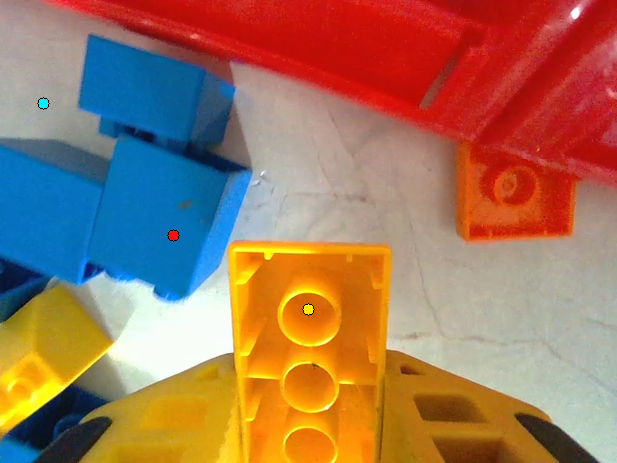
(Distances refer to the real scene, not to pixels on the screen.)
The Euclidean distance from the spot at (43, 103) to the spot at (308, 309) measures 12.2 centimeters.
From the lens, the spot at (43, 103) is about 13.2 centimeters away.
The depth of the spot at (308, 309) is 8.2 centimeters.
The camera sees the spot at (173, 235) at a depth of 10.4 centimeters.
